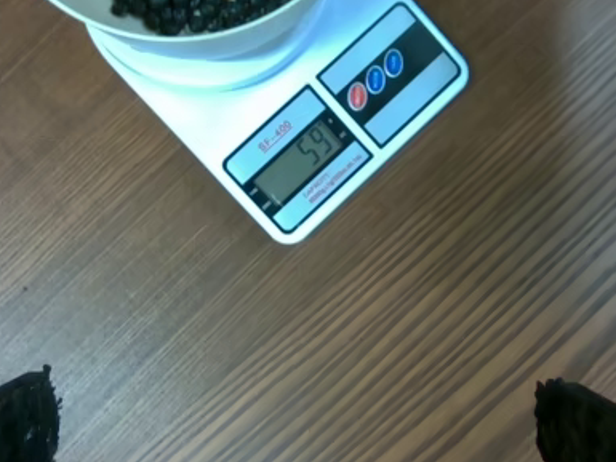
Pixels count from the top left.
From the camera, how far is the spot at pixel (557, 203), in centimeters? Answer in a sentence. The spot at pixel (557, 203) is at a depth of 31.3 cm.
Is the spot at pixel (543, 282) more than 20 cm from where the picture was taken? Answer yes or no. yes
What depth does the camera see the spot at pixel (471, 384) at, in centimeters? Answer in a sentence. The spot at pixel (471, 384) appears at a camera distance of 30.7 cm.
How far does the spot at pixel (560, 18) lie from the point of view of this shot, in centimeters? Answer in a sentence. The depth of the spot at pixel (560, 18) is 31.8 cm.
